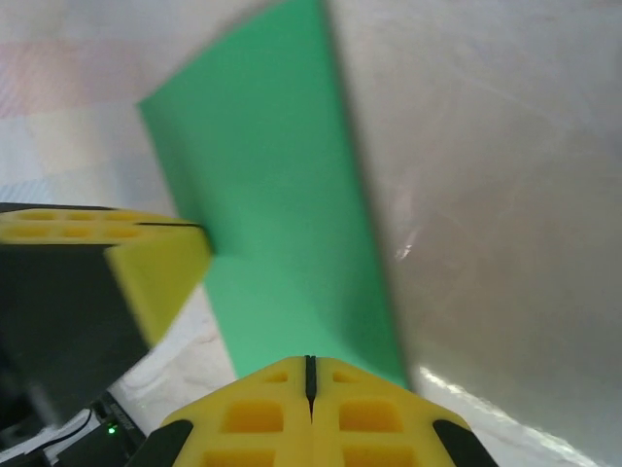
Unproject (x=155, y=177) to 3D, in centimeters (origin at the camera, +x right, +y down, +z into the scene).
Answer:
(-6.0, -2.3, 15.2)

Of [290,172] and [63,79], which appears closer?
[290,172]

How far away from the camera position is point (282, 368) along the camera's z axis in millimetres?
83

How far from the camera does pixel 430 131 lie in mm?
70

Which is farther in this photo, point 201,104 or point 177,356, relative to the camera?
point 177,356

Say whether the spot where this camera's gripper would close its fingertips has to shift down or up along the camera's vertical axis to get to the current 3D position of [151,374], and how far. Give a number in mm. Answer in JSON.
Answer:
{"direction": "down", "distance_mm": 66}

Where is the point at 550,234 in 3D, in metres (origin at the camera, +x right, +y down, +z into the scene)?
(0.041, 0.000, 0.063)

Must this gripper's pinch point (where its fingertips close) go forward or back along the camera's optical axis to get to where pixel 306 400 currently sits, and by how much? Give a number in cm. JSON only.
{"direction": "back", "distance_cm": 2.4}

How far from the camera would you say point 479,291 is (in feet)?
0.25

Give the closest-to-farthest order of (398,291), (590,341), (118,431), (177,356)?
(590,341) → (398,291) → (177,356) → (118,431)

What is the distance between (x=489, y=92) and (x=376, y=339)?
2.56 inches

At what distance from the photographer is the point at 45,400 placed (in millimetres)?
105

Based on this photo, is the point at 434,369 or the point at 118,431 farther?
the point at 118,431

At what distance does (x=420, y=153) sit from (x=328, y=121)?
0.074ft

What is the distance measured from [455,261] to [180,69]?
9.5 centimetres

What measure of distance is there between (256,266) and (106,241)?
45mm

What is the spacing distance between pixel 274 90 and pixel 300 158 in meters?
0.02

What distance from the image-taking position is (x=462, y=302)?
79mm

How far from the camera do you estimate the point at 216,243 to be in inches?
5.48

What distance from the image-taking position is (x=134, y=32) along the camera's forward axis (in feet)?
0.41

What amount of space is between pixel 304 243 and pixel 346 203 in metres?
0.02

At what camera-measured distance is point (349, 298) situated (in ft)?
0.34

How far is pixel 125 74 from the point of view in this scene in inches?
5.43

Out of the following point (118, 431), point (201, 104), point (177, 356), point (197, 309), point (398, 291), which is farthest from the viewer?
point (118, 431)

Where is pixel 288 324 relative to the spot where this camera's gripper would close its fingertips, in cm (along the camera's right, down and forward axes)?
(-0.8, -0.5, 3.4)

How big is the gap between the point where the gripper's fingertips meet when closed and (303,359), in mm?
9

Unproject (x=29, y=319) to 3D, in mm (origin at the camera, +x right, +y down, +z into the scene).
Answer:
(-72, 22, 98)
